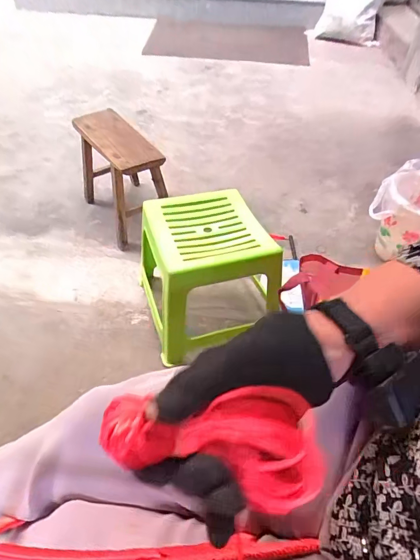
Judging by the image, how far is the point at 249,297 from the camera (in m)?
1.045

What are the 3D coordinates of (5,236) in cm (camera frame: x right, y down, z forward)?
(-65.5, -14.0, 117.0)

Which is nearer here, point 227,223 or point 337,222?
point 227,223

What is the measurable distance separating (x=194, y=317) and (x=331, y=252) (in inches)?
21.36

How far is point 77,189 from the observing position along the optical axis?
134.2cm

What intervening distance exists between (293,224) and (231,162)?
18.24 inches

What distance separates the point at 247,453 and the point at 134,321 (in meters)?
0.777

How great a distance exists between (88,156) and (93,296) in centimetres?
47.6

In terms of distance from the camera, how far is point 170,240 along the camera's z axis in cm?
79.5

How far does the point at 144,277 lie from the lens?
1.025 m

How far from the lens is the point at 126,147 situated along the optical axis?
3.361 feet

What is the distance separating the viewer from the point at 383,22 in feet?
7.146

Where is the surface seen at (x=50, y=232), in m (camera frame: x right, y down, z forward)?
(-0.542, -0.162, 1.239)

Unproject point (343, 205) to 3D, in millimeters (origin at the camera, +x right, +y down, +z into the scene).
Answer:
(480, -269, 1315)

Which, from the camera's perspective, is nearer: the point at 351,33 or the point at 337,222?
the point at 337,222

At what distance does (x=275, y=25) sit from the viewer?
2035mm

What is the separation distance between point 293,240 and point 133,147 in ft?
1.932

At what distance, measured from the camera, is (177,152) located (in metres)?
1.478

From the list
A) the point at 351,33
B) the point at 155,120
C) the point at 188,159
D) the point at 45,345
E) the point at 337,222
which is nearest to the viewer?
the point at 45,345

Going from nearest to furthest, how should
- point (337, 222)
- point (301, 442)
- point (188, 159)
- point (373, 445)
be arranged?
1. point (301, 442)
2. point (373, 445)
3. point (337, 222)
4. point (188, 159)

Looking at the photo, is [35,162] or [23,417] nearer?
[23,417]

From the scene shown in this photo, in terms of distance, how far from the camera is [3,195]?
1299 millimetres

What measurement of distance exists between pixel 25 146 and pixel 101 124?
0.540 metres
